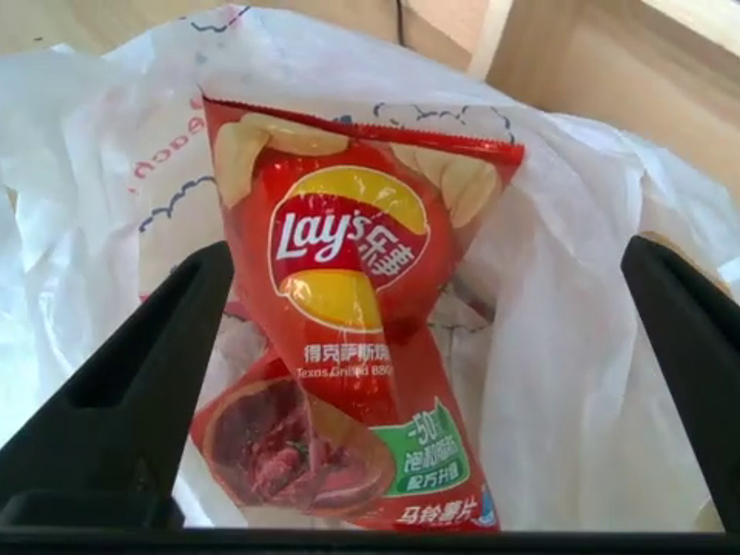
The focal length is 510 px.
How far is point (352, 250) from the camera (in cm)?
18.6
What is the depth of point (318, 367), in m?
0.17
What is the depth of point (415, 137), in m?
0.24
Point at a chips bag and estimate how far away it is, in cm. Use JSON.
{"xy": [332, 438], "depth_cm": 17.2}
